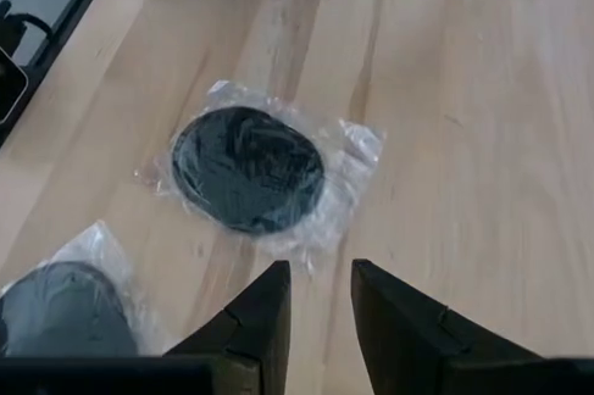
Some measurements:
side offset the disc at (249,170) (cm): left: 3.0
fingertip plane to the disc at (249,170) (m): 0.135
